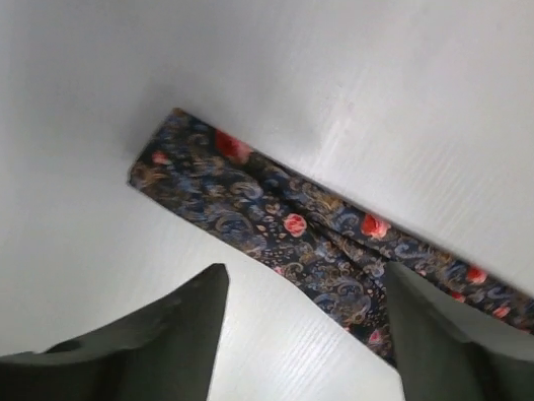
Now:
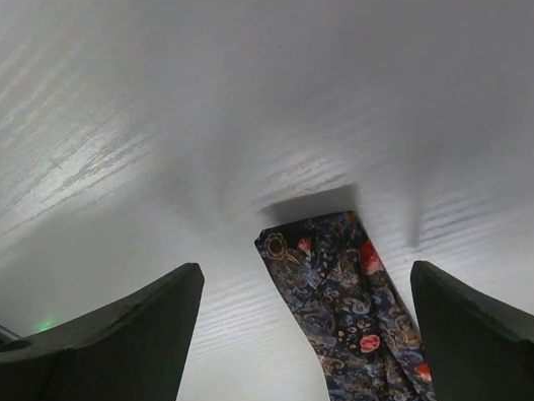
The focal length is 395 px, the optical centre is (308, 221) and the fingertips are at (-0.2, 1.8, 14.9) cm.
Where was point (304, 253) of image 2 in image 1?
[163, 164]
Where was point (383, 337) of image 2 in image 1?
[310, 216]
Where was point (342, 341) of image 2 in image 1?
[269, 235]
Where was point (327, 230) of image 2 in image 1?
[165, 133]
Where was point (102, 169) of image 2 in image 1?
out of view
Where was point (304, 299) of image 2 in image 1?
[200, 209]
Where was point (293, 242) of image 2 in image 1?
[149, 161]
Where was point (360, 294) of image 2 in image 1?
[235, 174]
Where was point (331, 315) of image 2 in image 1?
[237, 213]
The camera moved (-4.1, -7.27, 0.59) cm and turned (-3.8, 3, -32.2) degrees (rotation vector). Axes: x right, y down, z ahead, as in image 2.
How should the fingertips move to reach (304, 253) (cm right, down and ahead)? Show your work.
Match in image 1: (163, 164)
Lens distortion: small
With the camera's turn undone = (163, 164) rotated by (3.8, -3, 32.2) degrees = (200, 60)
Shift in y = 60 - 253 = -193 px
Pixels from centre = 60 - 221 = -161 px
Depth = (focal length * move down - pixels from centre * move ahead) / shift = (395 * (-7.27) - (-161) * 0.59) / (-193) = (-2871.65 - (-94.99)) / (-193) = -2776.66 / (-193) = 14.4 cm
Right of the camera = (x - centre x) * depth / focal length = (304 - 308) * 14.4 / 395 = -0.1 cm
Down from the camera = (y - centre y) * depth / focal length = (253 - 221) * 14.4 / 395 = 1.2 cm
From the fingertips = (right, down, depth) - fingertips = (-0.1, 1.2, 14.4) - (-0.2, 1.8, 14.9) = (0.1, -0.6, -0.5) cm
Would the fingertips close on that exact spot? yes
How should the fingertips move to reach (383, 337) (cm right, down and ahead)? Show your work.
Match in image 1: (310, 216)
Lens distortion: small
With the camera's turn undone = (310, 216) rotated by (3.8, -3, 32.2) degrees = (300, 187)
Shift in y = 187 - 337 = -150 px
Pixels from centre = 187 - 221 = -34 px
Depth = (focal length * move down - pixels from centre * move ahead) / shift = (395 * (-7.27) - (-34) * 0.59) / (-150) = (-2871.65 - (-20.06)) / (-150) = -2851.59 / (-150) = 19.0 cm
Right of the camera = (x - centre x) * depth / focal length = (383 - 308) * 19.0 / 395 = 3.6 cm
Down from the camera = (y - centre y) * depth / focal length = (337 - 221) * 19.0 / 395 = 5.6 cm
From the fingertips = (right, down, depth) - fingertips = (3.6, 5.6, 19.0) - (-0.2, 1.8, 14.9) = (3.8, 3.8, 4.1) cm
Would the fingertips close on that exact spot? no
